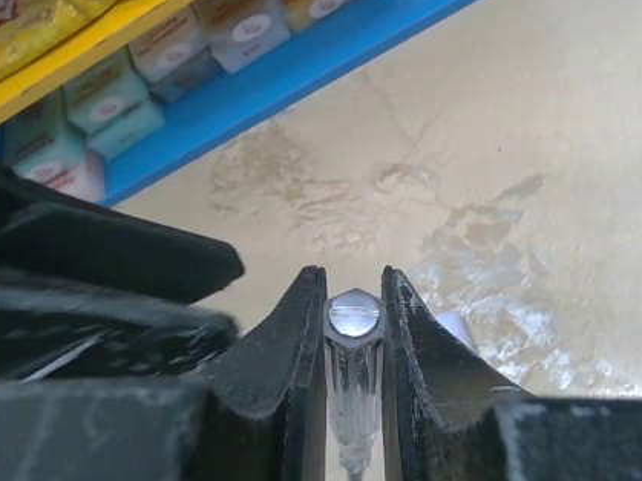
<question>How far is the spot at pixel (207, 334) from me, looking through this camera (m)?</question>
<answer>0.160 m</answer>
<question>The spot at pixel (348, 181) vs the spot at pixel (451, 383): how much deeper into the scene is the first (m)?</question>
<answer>0.376 m</answer>
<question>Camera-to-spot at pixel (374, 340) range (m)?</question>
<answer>0.114 m</answer>
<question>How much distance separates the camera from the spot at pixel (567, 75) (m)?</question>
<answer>0.404 m</answer>
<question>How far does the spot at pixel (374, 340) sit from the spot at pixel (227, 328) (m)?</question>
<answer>0.062 m</answer>
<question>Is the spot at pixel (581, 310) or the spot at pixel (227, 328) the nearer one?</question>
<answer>the spot at pixel (227, 328)</answer>
